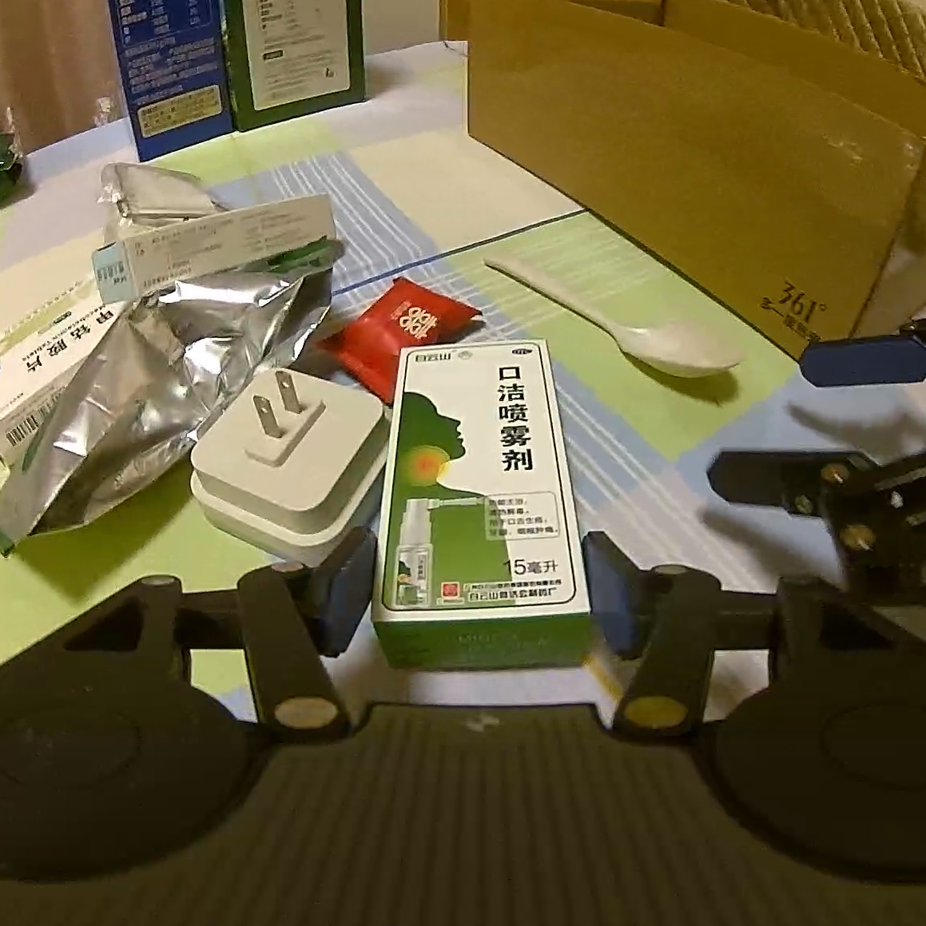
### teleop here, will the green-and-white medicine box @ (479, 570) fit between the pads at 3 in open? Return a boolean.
true

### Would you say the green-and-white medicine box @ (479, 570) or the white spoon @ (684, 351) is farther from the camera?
white spoon

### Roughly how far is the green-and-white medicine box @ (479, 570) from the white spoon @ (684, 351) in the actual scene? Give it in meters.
0.149

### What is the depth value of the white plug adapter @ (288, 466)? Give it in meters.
0.184

